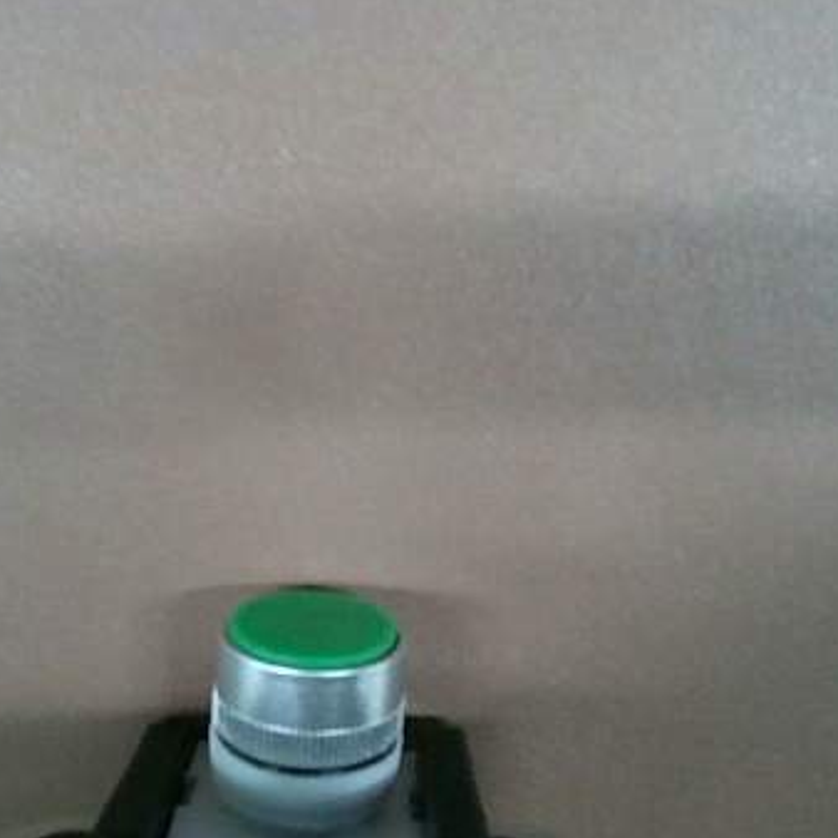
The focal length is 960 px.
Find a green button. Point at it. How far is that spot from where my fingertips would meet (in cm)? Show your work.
Where the fingertips would meet: at (304, 820), depth ≈ 16.4 cm
Green button: at (298, 630), depth ≈ 13.7 cm
Forward = object depth - fingertip depth = 13.7 - 16.4 = -2.7 cm
Right of the fingertips ≈ 0.1 cm
Down from the fingertips ≈ -3.7 cm
Total distance = √(forward² + right² + down²) = √((-2.7)² + 0.1² + (-3.7)²) = 4.6 cm
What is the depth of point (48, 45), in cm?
13.1
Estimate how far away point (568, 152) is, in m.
0.137
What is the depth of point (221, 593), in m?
0.150
